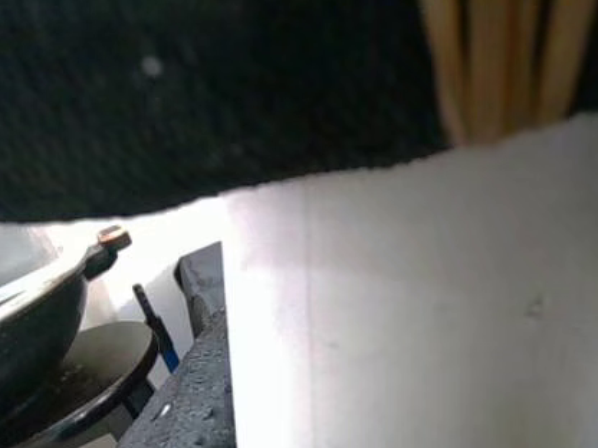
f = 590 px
Query: Can you tell me which is farther away, the point at column 423, row 365 or the point at column 97, row 430? Reply in plain English.
Result: Of the point at column 423, row 365 and the point at column 97, row 430, the one sitting further away is the point at column 97, row 430.
Query: If you stretched a string from the point at column 423, row 365 straight to the point at column 95, row 392, how long would it be (centimetres)? Reply in plain English.
Result: distance from the point at column 423, row 365 to the point at column 95, row 392 is roughly 62.7 cm
Query: Estimate how far from the lens the point at column 128, row 23 is. I need it in centimetres. Reply in plain English.
Result: The range from the camera to the point at column 128, row 23 is 5.8 cm.
Query: How far is the point at column 446, row 349 from me, looking through this camera (centimetres)? Reply in plain English.
Result: The depth of the point at column 446, row 349 is 5.4 cm.
